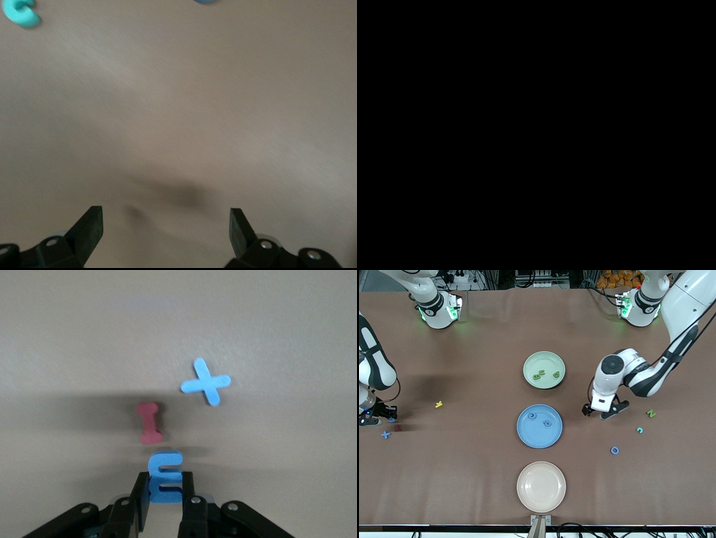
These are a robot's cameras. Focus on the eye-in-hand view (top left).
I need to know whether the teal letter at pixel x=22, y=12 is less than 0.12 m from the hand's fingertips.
no
